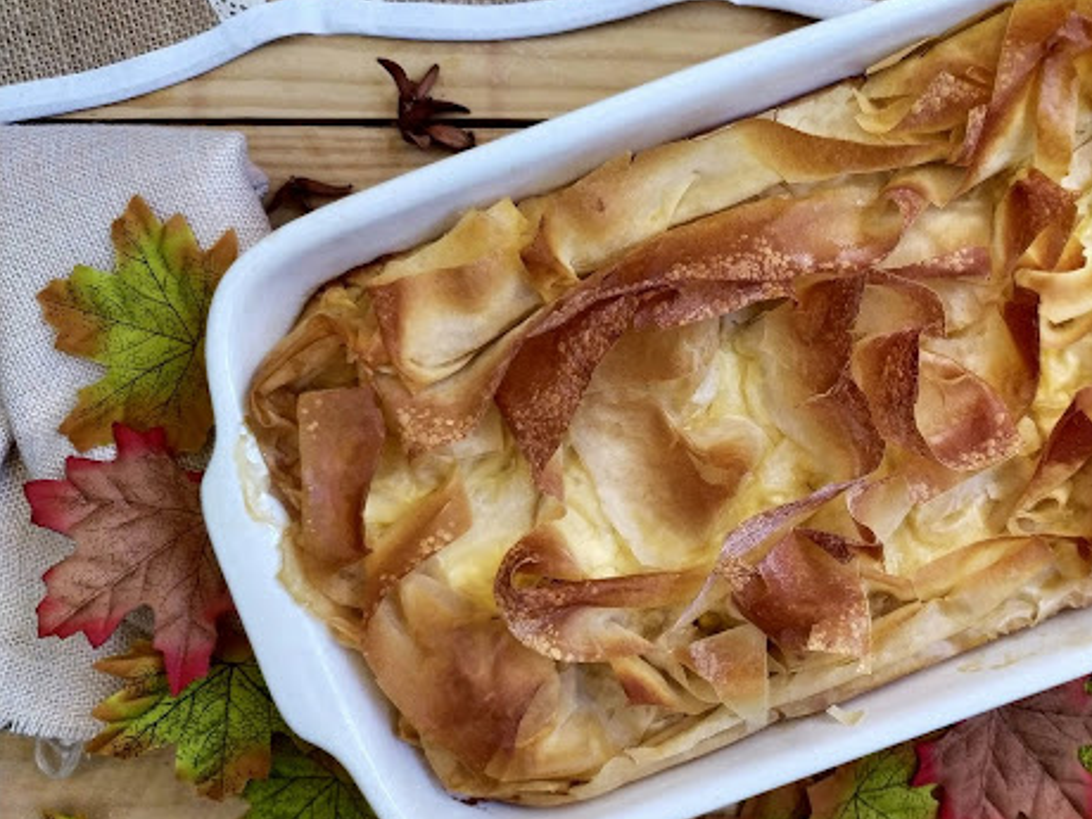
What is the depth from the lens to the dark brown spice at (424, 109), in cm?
47.1
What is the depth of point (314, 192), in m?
0.47
